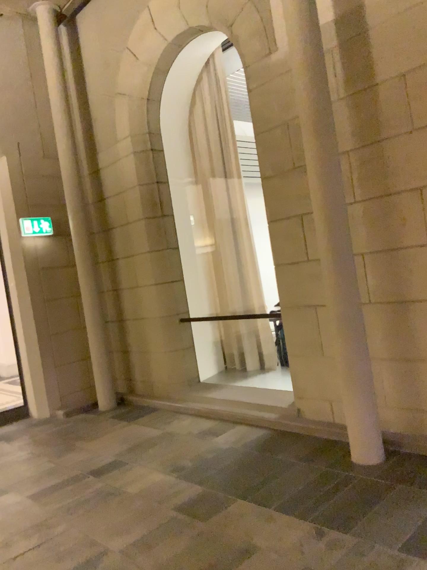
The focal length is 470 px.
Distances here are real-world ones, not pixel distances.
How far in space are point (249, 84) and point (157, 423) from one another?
3.27m

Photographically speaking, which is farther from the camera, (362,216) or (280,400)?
(280,400)

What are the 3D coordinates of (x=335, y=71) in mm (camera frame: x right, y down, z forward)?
(920, -1545, 3535)

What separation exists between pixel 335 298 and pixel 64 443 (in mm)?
2926

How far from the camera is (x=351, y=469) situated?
3066 millimetres

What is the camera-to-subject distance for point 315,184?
3.15m

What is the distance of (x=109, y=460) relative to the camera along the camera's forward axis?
3844mm

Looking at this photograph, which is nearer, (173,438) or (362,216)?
(362,216)

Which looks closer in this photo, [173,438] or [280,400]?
[173,438]

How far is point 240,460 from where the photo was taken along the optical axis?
347 centimetres

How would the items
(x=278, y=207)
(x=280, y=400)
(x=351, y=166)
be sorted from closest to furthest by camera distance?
(x=351, y=166), (x=278, y=207), (x=280, y=400)

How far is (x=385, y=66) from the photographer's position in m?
3.31

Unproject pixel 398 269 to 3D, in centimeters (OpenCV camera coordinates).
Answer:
(134, -7, 342)

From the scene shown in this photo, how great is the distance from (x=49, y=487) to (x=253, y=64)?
12.5 ft

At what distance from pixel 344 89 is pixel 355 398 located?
2.23 meters

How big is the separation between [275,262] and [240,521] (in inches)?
88.0

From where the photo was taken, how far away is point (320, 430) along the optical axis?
12.3ft

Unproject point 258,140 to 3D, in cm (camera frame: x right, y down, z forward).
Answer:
(40, -122, 418)

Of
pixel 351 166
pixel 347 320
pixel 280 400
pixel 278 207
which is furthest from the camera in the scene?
pixel 280 400

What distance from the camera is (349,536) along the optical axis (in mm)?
2361

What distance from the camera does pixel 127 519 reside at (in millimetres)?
2891

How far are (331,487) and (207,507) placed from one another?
0.76 meters

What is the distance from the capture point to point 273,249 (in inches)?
167
